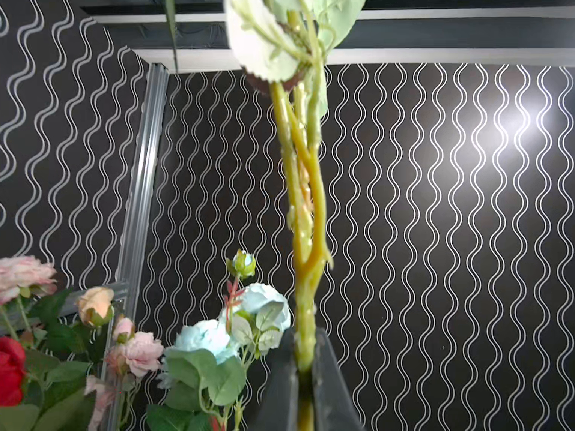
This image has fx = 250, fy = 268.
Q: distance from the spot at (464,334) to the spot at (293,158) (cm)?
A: 58.2
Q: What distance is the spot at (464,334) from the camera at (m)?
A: 0.478
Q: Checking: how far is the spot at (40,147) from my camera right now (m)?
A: 0.481
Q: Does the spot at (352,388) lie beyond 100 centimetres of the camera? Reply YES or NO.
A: NO.
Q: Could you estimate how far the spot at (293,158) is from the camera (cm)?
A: 7.1
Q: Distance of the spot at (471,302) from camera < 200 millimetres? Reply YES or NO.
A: NO.
